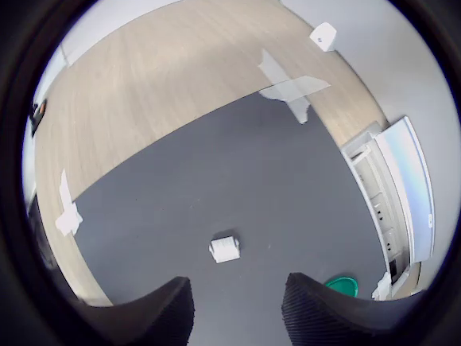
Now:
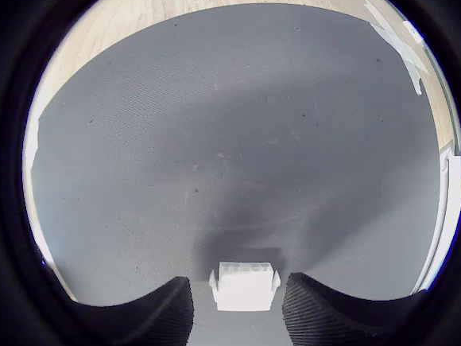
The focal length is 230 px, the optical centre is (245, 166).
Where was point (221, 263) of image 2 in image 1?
[212, 241]
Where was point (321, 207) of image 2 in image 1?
[244, 208]
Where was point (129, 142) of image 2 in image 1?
[161, 204]
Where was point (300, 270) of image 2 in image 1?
[246, 237]
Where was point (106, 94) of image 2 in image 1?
[140, 185]
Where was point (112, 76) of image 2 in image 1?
[139, 176]
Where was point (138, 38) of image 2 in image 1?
[143, 154]
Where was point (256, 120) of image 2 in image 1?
[207, 183]
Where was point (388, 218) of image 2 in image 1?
[288, 204]
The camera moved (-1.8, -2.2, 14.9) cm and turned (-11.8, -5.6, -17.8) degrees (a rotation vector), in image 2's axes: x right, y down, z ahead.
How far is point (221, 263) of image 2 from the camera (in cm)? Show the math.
Same point in image 1: (212, 241)
Lens distortion: too large to triangulate
Depth ≈ 8.9 cm
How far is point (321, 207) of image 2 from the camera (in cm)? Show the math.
Same point in image 1: (244, 208)
Lens distortion: too large to triangulate
Depth ≈ 9.4 cm
